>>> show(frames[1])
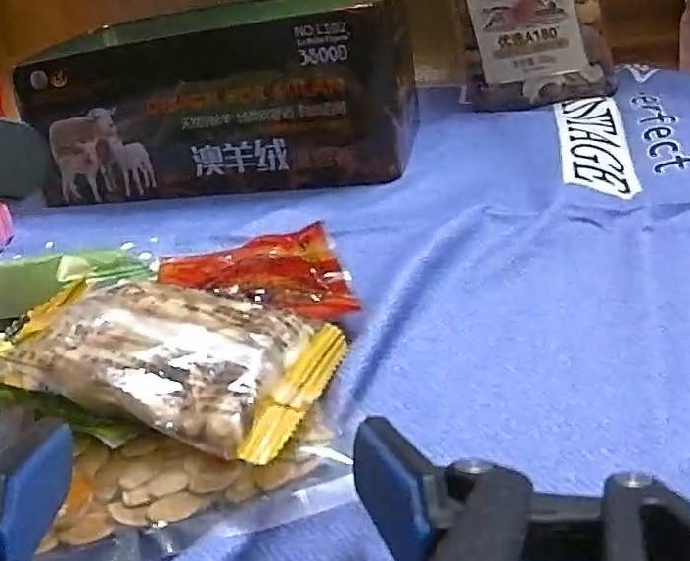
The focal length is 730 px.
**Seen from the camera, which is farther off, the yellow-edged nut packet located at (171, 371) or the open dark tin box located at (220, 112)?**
open dark tin box

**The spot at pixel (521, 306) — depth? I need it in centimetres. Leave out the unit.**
21.6

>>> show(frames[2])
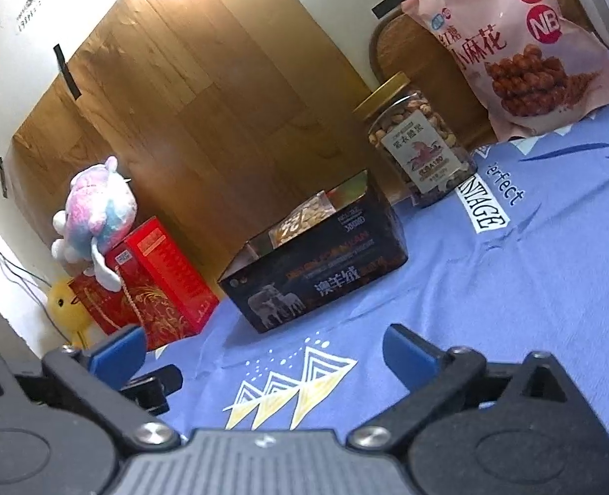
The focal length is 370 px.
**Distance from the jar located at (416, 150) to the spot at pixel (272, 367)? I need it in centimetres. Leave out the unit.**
27.8

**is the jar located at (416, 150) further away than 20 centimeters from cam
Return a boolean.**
true

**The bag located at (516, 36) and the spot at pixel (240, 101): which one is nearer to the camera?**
bag located at (516, 36)

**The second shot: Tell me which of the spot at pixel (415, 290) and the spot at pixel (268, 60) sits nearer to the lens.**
spot at pixel (415, 290)

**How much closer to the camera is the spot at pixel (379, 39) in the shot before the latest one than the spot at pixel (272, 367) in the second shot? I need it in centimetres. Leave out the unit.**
5.4

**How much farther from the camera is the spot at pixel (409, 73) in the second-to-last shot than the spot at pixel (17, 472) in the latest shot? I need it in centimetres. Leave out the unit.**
33.4

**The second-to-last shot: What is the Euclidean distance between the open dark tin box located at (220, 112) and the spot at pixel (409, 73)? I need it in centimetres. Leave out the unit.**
11.1

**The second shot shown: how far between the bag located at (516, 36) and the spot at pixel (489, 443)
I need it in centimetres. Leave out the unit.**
37.7

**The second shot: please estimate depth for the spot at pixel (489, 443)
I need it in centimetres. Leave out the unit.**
5.0

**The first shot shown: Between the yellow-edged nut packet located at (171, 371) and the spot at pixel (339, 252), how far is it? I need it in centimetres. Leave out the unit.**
12.8

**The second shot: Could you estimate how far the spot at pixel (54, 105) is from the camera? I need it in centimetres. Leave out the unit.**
54.2

